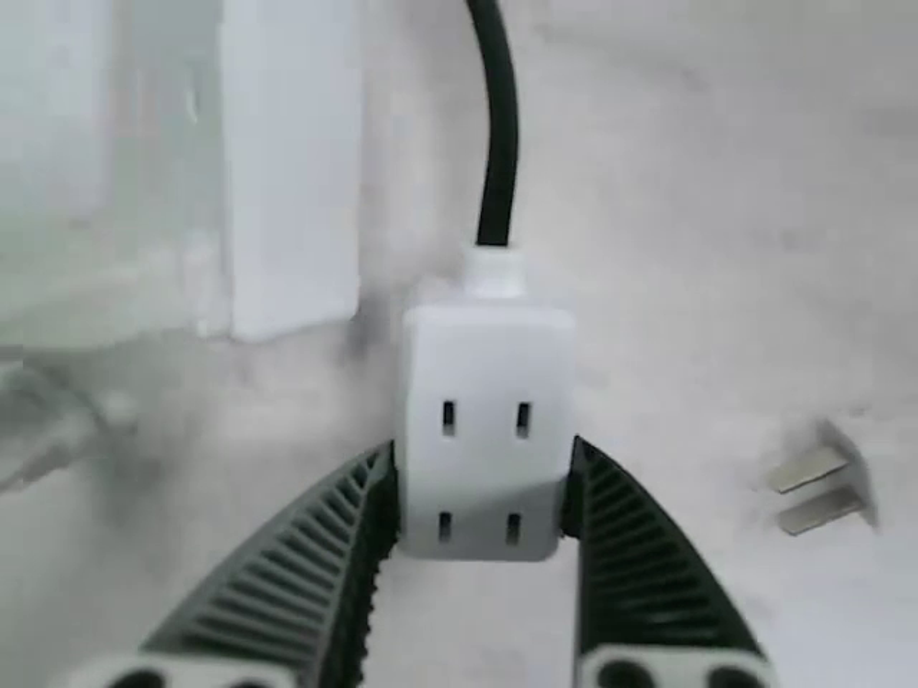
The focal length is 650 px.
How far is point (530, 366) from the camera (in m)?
0.101
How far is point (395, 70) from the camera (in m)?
0.101
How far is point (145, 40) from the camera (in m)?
0.098
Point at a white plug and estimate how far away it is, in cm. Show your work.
Position in the image: (485, 429)
Edge pixels: (482, 559), (489, 248)
Size in the image = sqrt((489 - 482)^2 + (559 - 248)^2) = 311 px
Real size ≈ 5.2 cm
Depth = focal length * real size / size in the image = 650 * 5.2 / 311 = 10.9 cm
